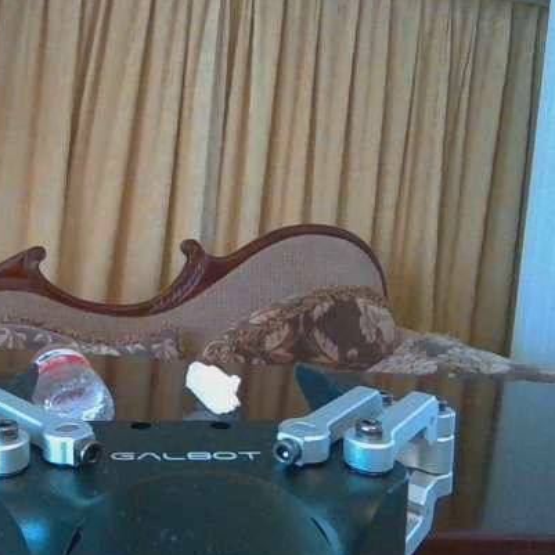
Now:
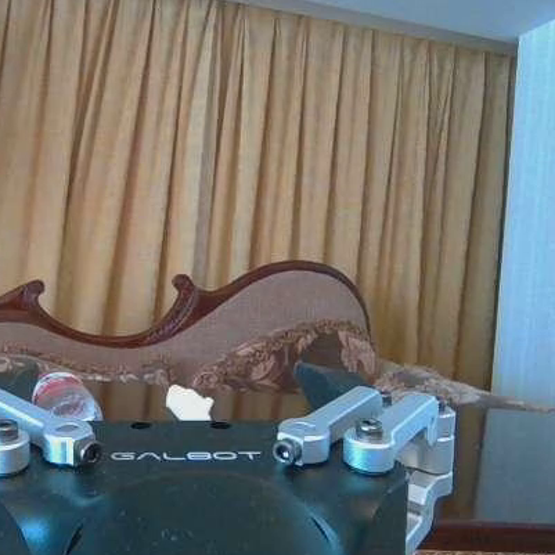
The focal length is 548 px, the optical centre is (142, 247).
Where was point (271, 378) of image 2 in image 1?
[285, 347]
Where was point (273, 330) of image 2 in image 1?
[286, 297]
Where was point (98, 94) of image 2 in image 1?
[100, 49]
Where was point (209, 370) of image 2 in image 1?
[220, 339]
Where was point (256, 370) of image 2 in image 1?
[270, 339]
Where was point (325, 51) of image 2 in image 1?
[342, 2]
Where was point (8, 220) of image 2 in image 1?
[7, 184]
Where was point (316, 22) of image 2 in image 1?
out of view
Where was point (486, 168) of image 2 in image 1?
[509, 126]
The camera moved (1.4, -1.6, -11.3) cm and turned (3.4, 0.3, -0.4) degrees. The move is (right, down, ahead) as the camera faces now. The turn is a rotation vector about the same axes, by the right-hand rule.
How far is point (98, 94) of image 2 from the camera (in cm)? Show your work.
Same point in image 1: (100, 49)
Lens distortion: small
With the camera's turn undone = (100, 49) rotated by (-3.4, -0.3, 0.4) degrees = (99, 85)
Disparity in y = 85 - 94 = -9 px, too small to triangulate
Estimated depth ≈ 264.3 cm
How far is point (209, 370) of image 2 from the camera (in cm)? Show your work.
Same point in image 1: (220, 339)
Lens distortion: small
With the camera's turn undone = (220, 339) rotated by (-3.4, -0.3, 0.4) degrees = (217, 373)
Disparity in x = 217 - 209 = 8 px, too small to triangulate
Estimated depth ≈ 189.1 cm
